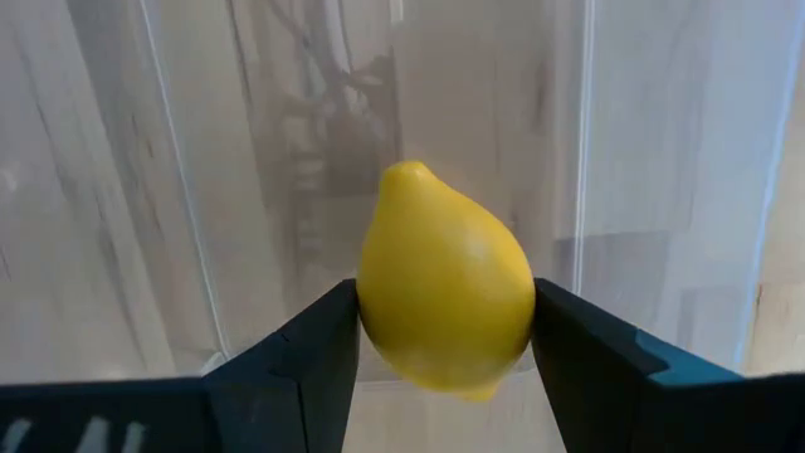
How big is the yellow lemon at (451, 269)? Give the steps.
Physical size ~ 4.5 cm
Endpoints: (419, 384), (471, 200)
Apparent size = sqrt((471 - 419)**2 + (384 - 200)**2) = 191 px
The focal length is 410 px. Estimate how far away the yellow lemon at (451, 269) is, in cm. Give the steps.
Depth = focal length * physical size / apparent size = 410 * 4.5 / 191 = 9.7 cm
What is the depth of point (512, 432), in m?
0.150
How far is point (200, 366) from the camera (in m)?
0.140
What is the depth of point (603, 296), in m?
0.134
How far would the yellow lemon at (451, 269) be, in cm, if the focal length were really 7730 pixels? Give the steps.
Depth = focal length * physical size / apparent size = 7730 * 4.5 / 191 = 182.1 cm
